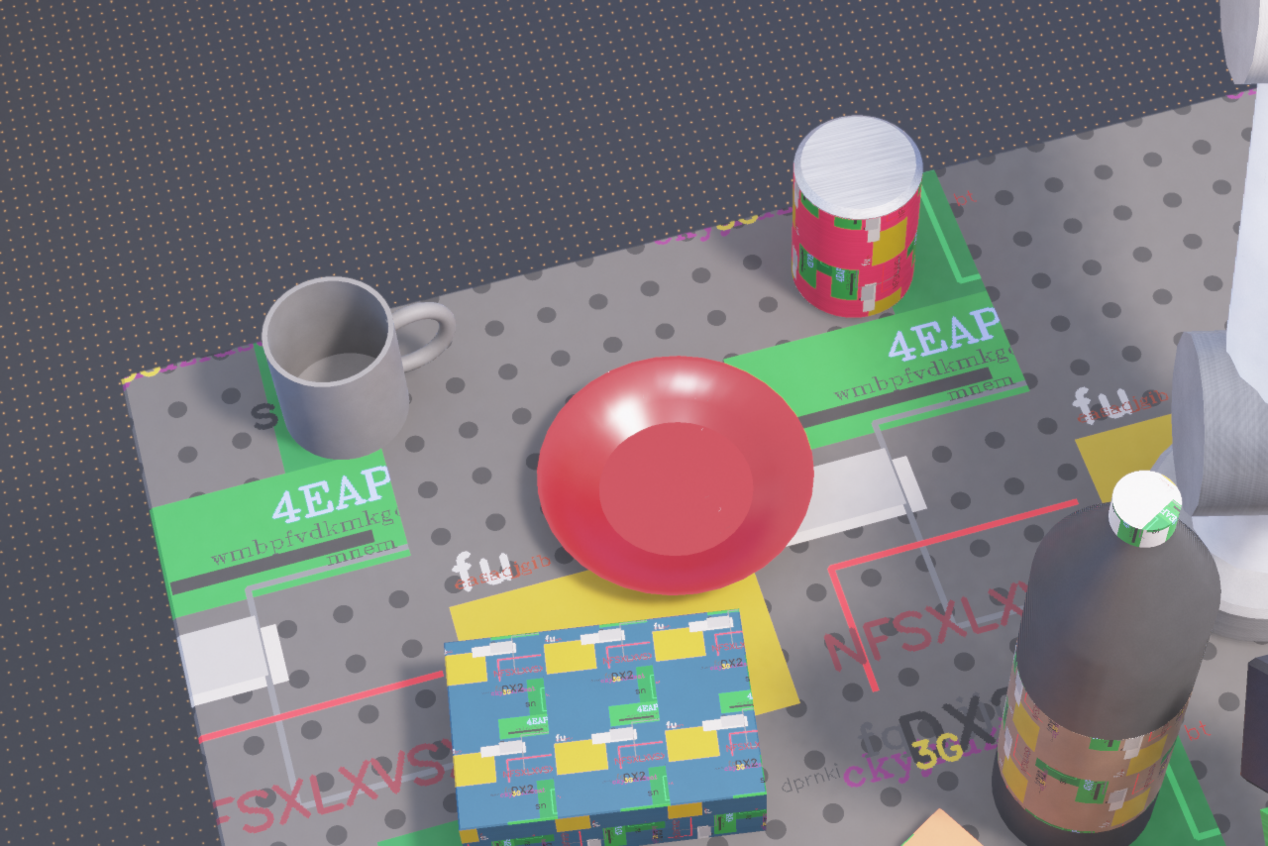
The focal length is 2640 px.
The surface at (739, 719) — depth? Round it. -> 1.4 m
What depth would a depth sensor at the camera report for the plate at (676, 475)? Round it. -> 1.5 m
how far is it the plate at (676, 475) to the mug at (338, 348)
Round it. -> 0.2 m
